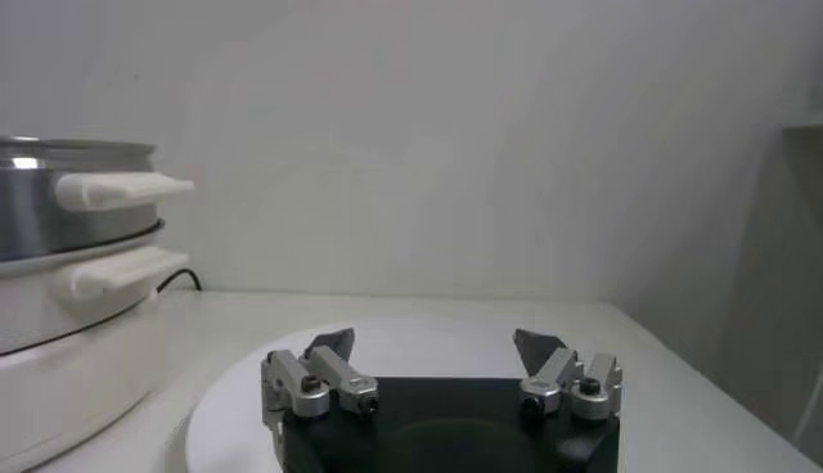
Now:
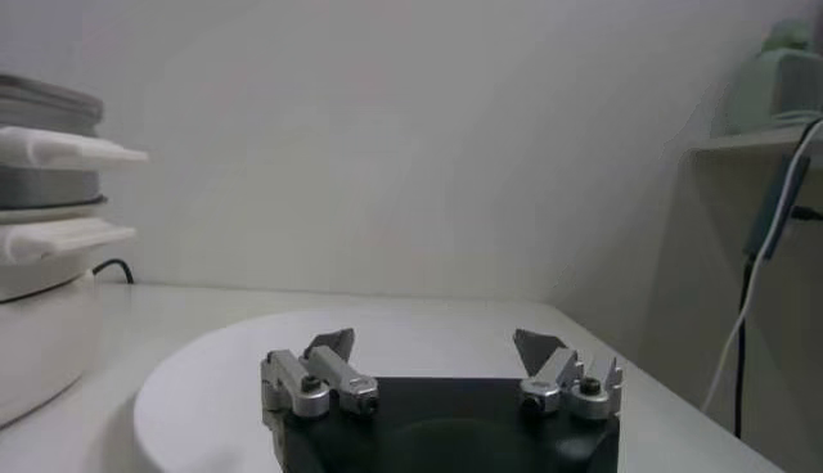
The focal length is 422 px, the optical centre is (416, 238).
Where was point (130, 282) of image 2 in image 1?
[198, 289]
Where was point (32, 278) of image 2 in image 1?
[100, 308]
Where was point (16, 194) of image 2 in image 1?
[79, 234]
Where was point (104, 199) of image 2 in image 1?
[162, 224]
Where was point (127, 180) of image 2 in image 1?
[190, 194]
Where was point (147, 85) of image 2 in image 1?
[202, 103]
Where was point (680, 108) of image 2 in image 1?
[768, 80]
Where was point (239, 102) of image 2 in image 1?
[287, 112]
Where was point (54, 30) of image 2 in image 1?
[122, 59]
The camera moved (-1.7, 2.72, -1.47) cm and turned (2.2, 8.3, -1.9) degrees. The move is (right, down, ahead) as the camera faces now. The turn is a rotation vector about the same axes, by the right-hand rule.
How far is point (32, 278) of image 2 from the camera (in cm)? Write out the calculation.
In image 1: (100, 308)
Lens distortion: small
Corrected for the turn = (100, 308) rotated by (-2.2, -8.3, 1.9) degrees = (-14, 322)
Disparity in x = -14 - 32 = -46 px
Pixels from centre = -14 - 416 = -430 px
Depth = (focal length * move right - pixels from centre * move ahead) / disparity = (422 * (-1.7) - (-430) * (-1.47)) / (-46) = (-717.4 - 632.1) / (-46) = -1349.5 / (-46) = 29.3 cm
